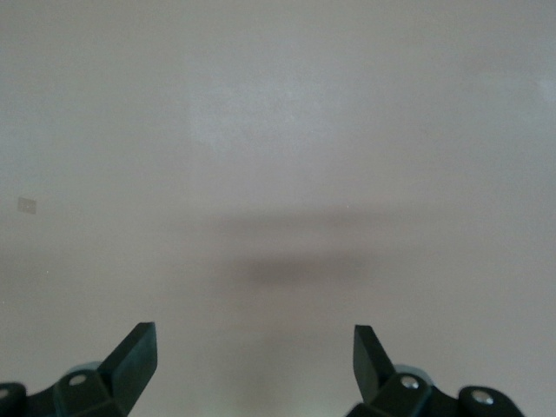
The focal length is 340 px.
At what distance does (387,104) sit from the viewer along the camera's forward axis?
527 mm

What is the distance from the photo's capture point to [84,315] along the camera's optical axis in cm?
58.2

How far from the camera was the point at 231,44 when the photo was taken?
514 mm

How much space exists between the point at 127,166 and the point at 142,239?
122mm

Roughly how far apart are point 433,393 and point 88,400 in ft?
0.335

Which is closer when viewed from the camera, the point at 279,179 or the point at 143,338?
the point at 143,338

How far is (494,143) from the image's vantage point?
535 mm

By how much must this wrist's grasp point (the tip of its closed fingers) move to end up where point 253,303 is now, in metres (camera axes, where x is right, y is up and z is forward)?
(-0.035, -0.101, 0.413)

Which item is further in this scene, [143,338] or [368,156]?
[368,156]

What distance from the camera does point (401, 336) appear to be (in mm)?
585

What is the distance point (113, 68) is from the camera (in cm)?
51.9

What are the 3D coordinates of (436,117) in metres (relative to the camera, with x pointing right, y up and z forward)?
(0.248, 0.146, 0.530)

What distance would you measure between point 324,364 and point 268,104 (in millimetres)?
455

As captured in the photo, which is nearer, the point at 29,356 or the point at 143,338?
the point at 143,338

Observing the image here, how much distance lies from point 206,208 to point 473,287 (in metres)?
0.472

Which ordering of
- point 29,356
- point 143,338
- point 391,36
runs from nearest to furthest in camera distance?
point 143,338 < point 391,36 < point 29,356

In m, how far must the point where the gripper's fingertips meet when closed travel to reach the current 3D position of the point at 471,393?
0.094

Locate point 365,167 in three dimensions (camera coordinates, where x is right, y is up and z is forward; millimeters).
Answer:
(137, 69, 542)

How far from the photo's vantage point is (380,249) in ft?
1.845

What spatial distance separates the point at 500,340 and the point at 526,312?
2.55 inches

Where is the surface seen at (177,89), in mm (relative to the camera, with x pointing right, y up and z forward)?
(-160, 188, 524)

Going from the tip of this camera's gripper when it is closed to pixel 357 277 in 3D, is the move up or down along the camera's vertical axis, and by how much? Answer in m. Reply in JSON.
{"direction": "down", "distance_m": 0.055}

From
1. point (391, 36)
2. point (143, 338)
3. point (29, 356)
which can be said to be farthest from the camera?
point (29, 356)

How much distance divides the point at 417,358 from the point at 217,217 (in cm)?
42.9

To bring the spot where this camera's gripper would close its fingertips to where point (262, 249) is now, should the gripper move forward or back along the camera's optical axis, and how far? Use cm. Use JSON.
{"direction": "forward", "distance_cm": 39.9}

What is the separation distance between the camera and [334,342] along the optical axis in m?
0.588

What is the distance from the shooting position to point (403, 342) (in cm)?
58.6
